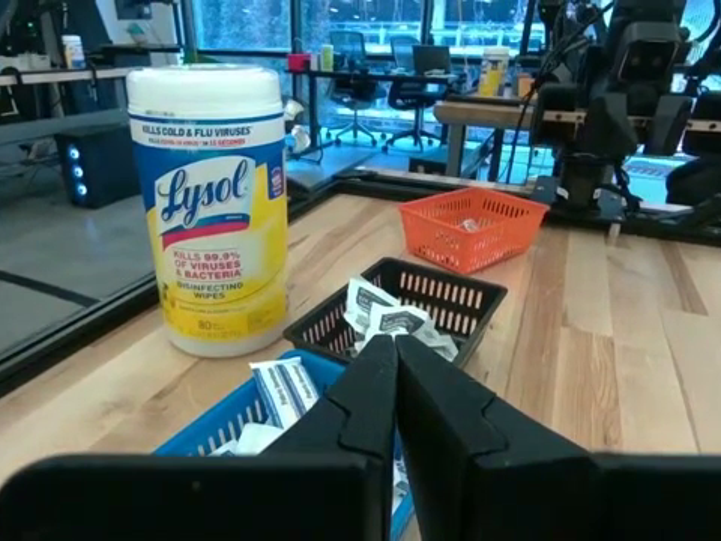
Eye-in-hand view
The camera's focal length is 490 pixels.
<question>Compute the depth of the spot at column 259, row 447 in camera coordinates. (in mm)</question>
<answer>251mm</answer>
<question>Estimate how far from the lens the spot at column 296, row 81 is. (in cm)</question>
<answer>491.4cm</answer>
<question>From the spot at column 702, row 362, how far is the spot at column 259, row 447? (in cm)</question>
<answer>37.5cm</answer>
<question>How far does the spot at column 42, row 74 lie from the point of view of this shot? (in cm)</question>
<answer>322.0cm</answer>
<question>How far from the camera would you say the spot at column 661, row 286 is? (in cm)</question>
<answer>53.7cm</answer>
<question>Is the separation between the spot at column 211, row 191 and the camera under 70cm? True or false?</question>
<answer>true</answer>
